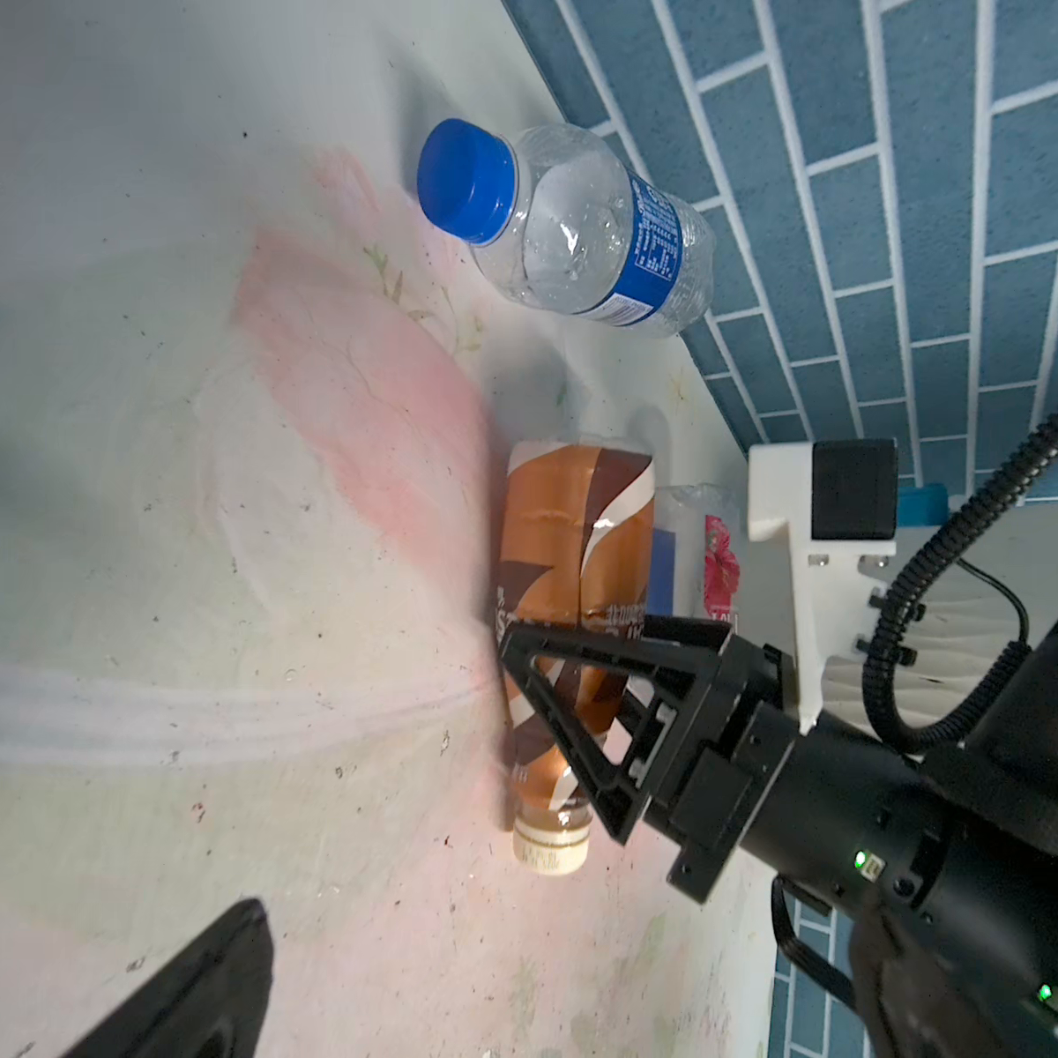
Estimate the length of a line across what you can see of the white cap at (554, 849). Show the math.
Real size ≈ 3.3 cm
Opposite edges: (512, 843), (586, 854)
Apparent size = sqrt((586 - 512)^2 + (854 - 843)^2) = 75 px
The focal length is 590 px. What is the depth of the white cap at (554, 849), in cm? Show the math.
Distance = focal length * real size / apparent size = 590 * 3.3 / 75 = 26.0 cm
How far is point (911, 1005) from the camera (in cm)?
7.7
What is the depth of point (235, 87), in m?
0.164
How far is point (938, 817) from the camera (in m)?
0.170
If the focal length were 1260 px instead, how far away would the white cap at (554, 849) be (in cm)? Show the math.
Distance = focal length * real size / apparent size = 1260 * 3.3 / 75 = 55.4 cm
